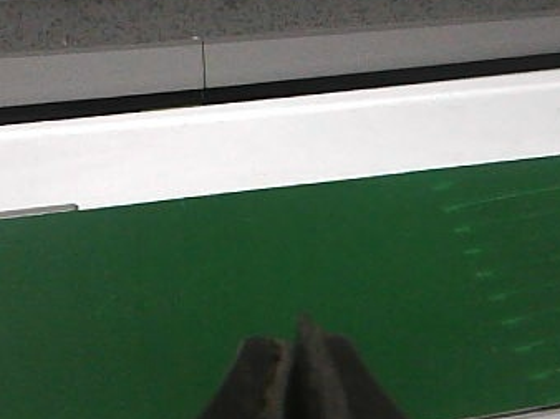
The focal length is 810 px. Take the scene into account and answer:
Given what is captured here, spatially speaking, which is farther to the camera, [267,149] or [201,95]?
[201,95]

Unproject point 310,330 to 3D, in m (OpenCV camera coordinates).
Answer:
(0.005, 0.019, 0.125)

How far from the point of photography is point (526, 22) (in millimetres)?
597

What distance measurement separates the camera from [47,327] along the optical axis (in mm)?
353

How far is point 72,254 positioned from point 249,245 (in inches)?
3.28

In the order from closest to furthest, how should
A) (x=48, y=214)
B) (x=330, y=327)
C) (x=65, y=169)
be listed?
1. (x=330, y=327)
2. (x=48, y=214)
3. (x=65, y=169)

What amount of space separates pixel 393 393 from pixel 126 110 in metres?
0.325

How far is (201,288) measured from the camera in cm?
37.1

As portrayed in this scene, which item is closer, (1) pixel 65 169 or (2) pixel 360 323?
(2) pixel 360 323

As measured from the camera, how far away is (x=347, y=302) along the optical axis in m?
0.367

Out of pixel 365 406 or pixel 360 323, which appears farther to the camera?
pixel 360 323

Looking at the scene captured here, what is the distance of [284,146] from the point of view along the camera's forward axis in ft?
1.812

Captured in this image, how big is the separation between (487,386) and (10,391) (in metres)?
0.194

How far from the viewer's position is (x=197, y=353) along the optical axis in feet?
1.132

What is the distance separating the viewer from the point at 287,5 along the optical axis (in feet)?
1.763

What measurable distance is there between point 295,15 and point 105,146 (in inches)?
6.12

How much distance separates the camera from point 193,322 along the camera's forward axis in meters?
0.357

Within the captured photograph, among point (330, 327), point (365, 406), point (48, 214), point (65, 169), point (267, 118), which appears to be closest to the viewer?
point (365, 406)

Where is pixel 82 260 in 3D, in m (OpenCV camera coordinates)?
(-0.092, 0.024, 0.381)

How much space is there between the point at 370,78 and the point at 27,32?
0.243 m

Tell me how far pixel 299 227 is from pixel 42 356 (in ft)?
0.440

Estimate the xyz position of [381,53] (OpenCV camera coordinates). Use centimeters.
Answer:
(7.4, -11.4, 59.1)

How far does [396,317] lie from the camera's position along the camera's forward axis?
36.1cm
